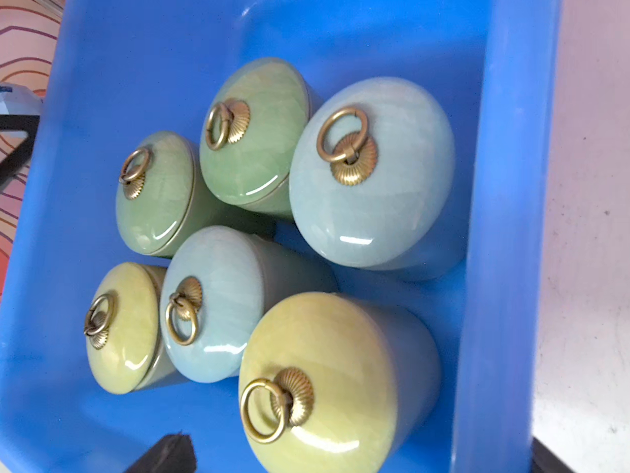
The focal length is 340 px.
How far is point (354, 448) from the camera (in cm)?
13.4
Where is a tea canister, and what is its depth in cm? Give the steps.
Location: (339, 375)
Opposite edges: (259, 322), (400, 445)
Apparent size = sqrt((400 - 259)**2 + (445 - 322)**2) = 187 px
Actual size ~ 7.9 cm
Depth = focal length * actual size / apparent size = 340 * 7.9 / 187 = 14.4 cm
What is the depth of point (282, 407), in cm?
13.7
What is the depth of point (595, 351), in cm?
17.7
